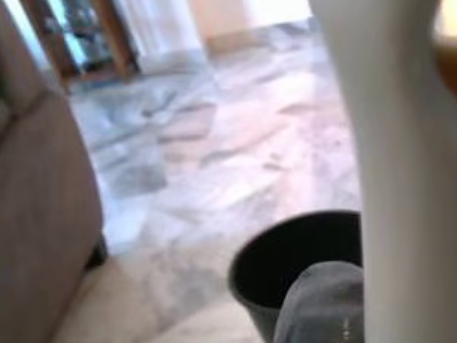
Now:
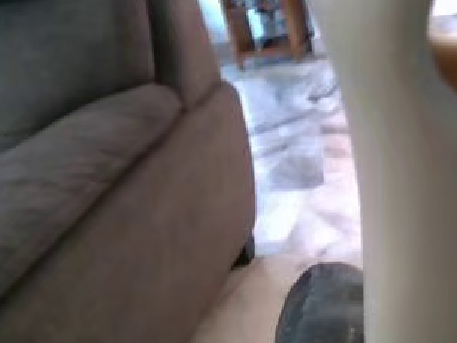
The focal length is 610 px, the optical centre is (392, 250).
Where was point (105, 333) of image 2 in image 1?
out of view
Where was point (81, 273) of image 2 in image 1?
out of view
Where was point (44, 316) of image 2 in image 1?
out of view
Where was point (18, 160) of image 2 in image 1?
out of view
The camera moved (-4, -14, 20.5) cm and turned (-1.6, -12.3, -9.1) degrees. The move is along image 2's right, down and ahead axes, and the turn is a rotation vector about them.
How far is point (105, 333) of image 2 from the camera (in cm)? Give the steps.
Same point in image 1: out of view, so can't triangulate
Depth ≈ 90.7 cm
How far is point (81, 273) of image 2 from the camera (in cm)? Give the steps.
Same point in image 1: out of view, so can't triangulate
Depth ≈ 86.7 cm
